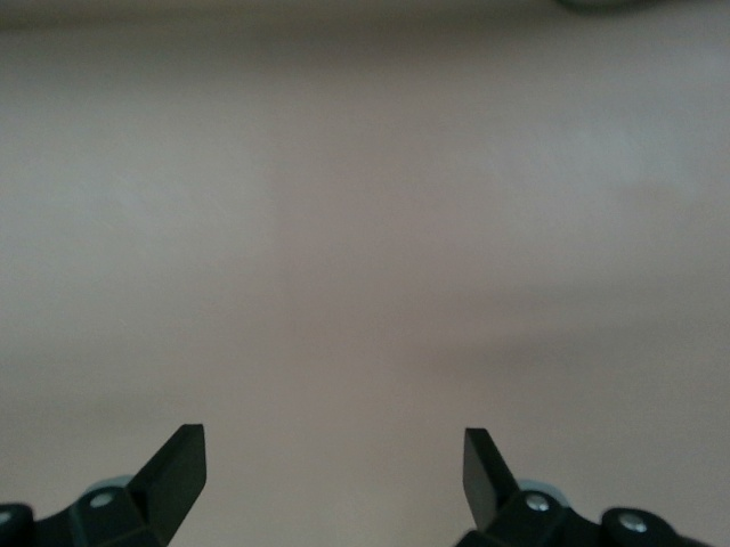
Operator: distance from camera to pixel (666, 374)?
1) 0.319 m
2) 0.084 m
3) 0.622 m
4) 0.164 m
Robot: 3
Operator: distance from camera to pixel (347, 430)?
1) 0.614 m
2) 0.393 m
Robot: 1
Operator: distance from camera to pixel (356, 448)?
1) 0.322 m
2) 0.168 m
3) 0.087 m
4) 0.617 m
Robot: 4
Operator: distance from camera to pixel (204, 303)?
1) 0.353 m
2) 0.591 m
Robot: 2
Operator: distance from camera to pixel (566, 67)?
1) 0.572 m
2) 0.931 m
Robot: 1
Operator: distance from camera to pixel (387, 131)?
1) 0.120 m
2) 0.262 m
3) 0.574 m
Robot: 3
Operator: What's the z-distance of pixel (238, 391) from the camera?
1) 2.206 m
2) 1.153 m
3) 0.602 m
4) 4.221 m
Robot: 3
